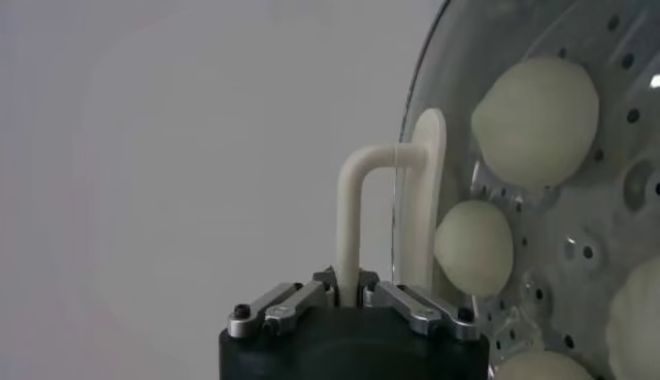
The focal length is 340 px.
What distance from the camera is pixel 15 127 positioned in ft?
1.656

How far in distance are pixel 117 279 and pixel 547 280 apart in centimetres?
58.6

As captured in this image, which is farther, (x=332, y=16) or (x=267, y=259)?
(x=267, y=259)

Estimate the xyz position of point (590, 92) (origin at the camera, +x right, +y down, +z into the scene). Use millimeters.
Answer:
(142, -54, 184)

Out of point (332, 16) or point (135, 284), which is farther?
point (135, 284)

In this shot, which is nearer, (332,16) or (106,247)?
(332,16)

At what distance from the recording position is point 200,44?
19.00 inches

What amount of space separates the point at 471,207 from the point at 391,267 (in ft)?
0.965

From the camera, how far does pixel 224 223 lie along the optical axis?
1.744 ft

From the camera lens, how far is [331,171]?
521mm

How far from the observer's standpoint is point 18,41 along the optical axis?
489 millimetres

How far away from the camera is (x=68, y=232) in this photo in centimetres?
52.7

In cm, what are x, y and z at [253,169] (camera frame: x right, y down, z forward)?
(-11.9, -3.3, 51.4)

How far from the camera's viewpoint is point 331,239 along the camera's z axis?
1.763 feet

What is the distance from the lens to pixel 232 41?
478mm

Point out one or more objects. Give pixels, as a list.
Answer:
- glass lid (420, 195)

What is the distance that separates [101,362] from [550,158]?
0.686 meters

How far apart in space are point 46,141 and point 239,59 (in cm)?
32.3
